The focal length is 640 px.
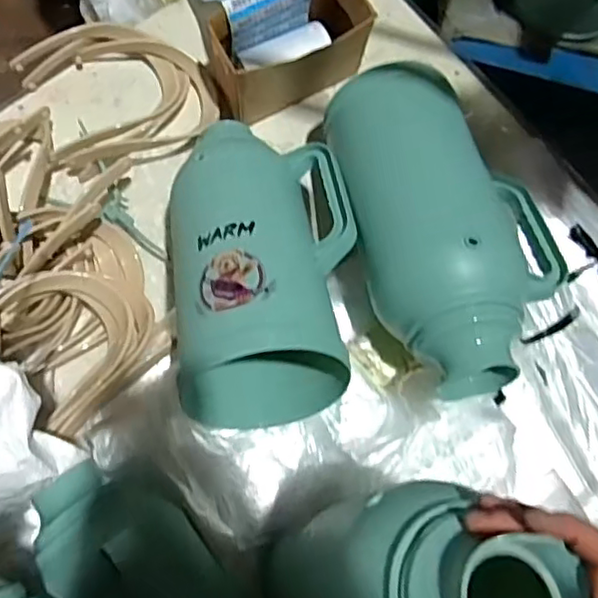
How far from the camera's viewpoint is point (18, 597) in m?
0.488

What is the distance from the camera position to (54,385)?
75.5cm

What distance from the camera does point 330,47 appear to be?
29.36 inches

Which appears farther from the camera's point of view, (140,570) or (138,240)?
(138,240)

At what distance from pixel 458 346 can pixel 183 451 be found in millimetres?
297

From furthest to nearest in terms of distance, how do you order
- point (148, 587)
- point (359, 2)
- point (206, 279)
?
1. point (359, 2)
2. point (206, 279)
3. point (148, 587)

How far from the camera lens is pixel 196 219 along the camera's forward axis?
2.065ft

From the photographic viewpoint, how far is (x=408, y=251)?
62.6cm

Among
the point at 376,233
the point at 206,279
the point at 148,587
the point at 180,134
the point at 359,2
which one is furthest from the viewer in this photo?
the point at 180,134

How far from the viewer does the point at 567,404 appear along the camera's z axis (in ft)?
2.415

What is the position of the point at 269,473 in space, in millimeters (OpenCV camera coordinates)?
(-33, 179, 669)

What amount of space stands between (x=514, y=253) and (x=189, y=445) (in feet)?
1.237

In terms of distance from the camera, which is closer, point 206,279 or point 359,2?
point 206,279

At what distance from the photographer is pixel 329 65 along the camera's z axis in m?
0.779

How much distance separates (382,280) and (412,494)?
0.231 m

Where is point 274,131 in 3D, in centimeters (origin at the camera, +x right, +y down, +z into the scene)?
(-3.3, -21.7, 80.8)

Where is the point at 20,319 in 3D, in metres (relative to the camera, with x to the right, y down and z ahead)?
(-0.317, 0.022, 0.702)

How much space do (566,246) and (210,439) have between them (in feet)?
1.570

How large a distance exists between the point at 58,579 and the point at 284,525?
0.727 feet

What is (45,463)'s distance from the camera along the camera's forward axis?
51.8 cm

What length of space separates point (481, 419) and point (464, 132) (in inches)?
11.73

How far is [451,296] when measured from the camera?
0.606 m

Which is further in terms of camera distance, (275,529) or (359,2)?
(359,2)
